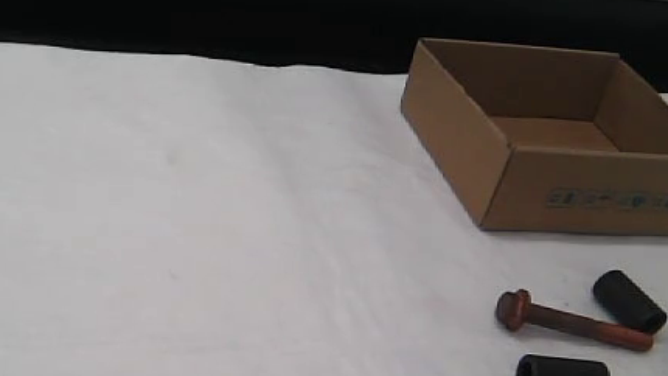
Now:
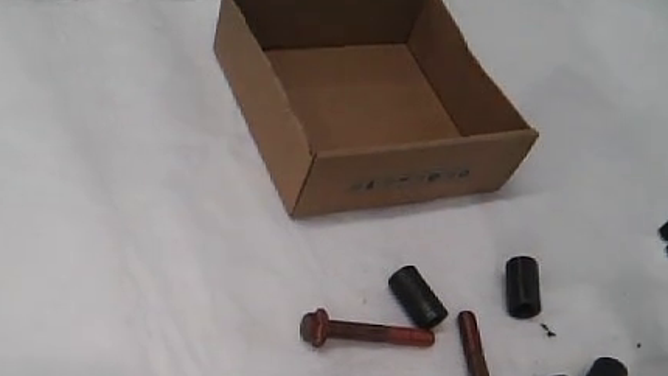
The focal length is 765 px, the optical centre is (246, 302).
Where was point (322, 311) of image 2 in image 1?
[524, 292]
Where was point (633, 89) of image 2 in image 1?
out of view
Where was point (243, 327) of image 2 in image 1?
[431, 304]
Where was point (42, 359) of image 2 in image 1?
[225, 300]
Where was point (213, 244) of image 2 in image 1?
[399, 238]
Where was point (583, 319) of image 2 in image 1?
out of view
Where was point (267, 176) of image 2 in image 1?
[454, 196]
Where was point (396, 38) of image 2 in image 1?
[582, 113]
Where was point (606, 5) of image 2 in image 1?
out of view
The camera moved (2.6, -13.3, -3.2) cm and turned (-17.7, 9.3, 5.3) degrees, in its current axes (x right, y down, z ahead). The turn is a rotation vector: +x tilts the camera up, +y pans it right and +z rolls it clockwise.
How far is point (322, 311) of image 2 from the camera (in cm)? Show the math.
Same point in image 1: (524, 292)
Lens distortion: small
With the camera's turn undone = (524, 292) rotated by (17.7, -9.3, -5.3) degrees = (388, 32)
Parallax in y = 32 − 311 = -279 px
Pixels from centre = 32 − 302 = -270 px
Depth = (focal length × move down − pixels from centre × move ahead) ÷ parallax = (765 × (-13.3) − (-270) × (-3.2)) ÷ (-279) = (-10174.5 − 864) ÷ (-279) = -11038.5 ÷ (-279) = 39.6 cm
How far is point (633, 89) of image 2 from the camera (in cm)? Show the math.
Same point in image 1: out of view, so can't triangulate
Depth by eye ≈ 58.7 cm
